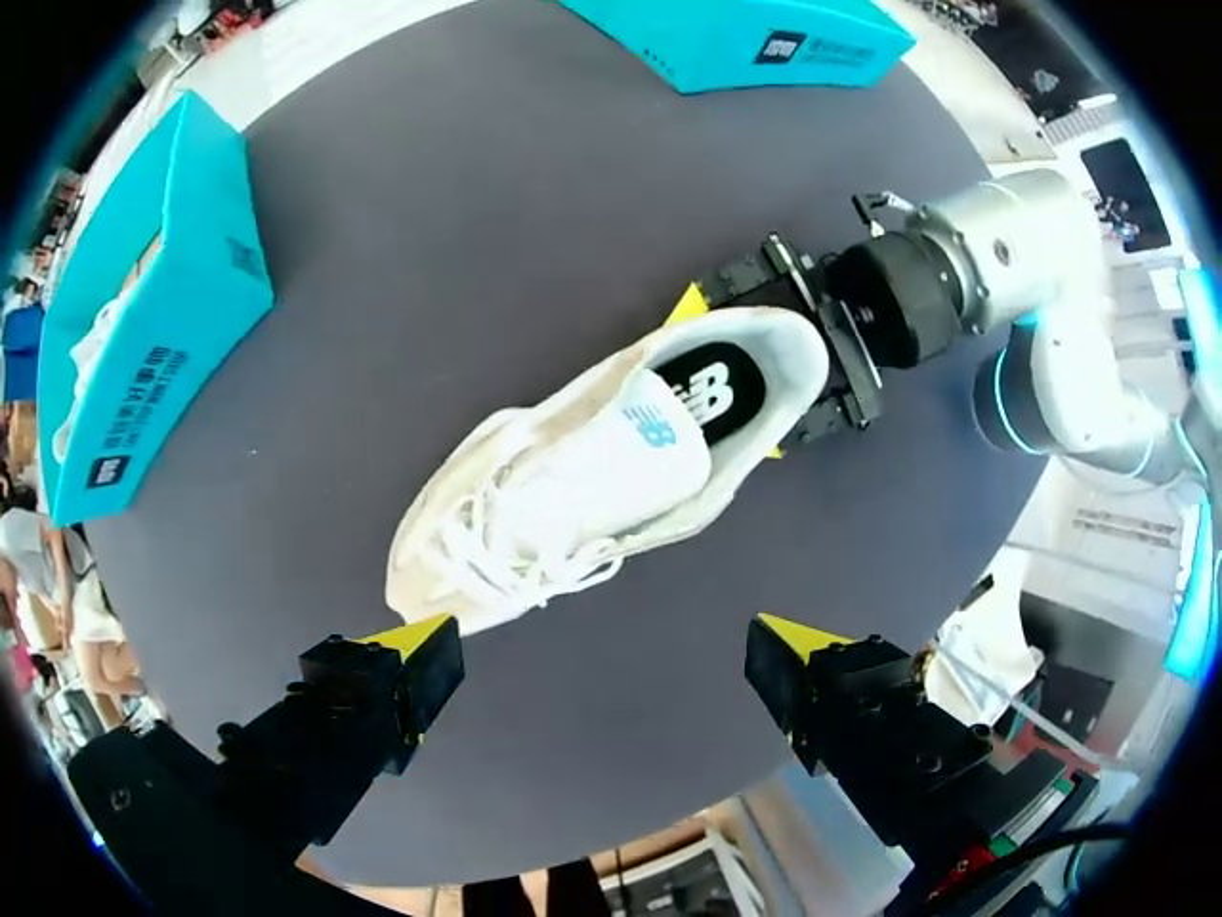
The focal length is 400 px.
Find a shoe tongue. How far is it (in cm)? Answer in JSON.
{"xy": [587, 486], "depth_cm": 18.6}
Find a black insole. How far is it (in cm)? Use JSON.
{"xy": [715, 377], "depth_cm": 24.0}
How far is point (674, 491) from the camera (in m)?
0.190
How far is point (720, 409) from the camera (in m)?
0.240
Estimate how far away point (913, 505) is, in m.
0.313
